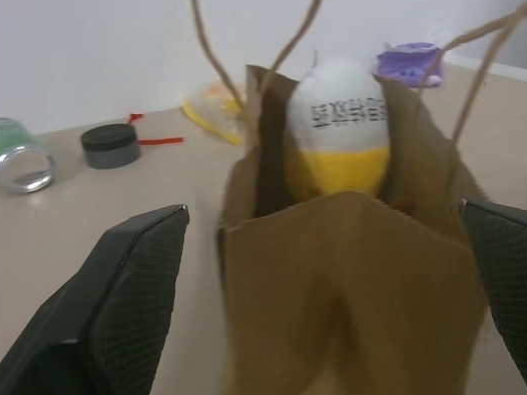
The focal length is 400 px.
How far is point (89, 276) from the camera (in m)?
0.07
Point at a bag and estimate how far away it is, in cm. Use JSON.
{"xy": [317, 351], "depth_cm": 18.0}
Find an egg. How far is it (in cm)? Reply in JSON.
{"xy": [337, 136], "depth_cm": 21.7}
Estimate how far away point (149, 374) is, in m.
0.07
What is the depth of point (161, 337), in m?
0.08
